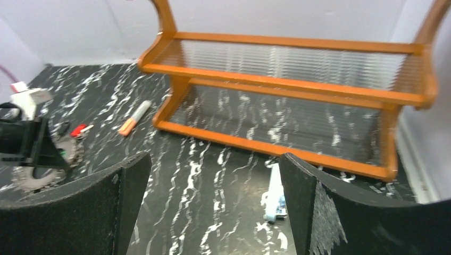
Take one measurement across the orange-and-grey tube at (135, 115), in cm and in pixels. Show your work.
Real span: about 11.8 cm
Opposite edges: (121, 134), (148, 100)
Span in the image = sqrt((148 - 121)^2 + (134 - 100)^2) = 43 px
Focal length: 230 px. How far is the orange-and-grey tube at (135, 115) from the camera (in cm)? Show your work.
Depth = focal length * real span / span in the image = 230 * 11.8 / 43 = 63.1 cm
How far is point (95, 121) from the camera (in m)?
0.625
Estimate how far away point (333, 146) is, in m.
0.462
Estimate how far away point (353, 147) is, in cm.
45.2
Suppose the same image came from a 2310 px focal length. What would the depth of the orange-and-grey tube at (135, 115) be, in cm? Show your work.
Depth = focal length * real span / span in the image = 2310 * 11.8 / 43 = 633.9 cm
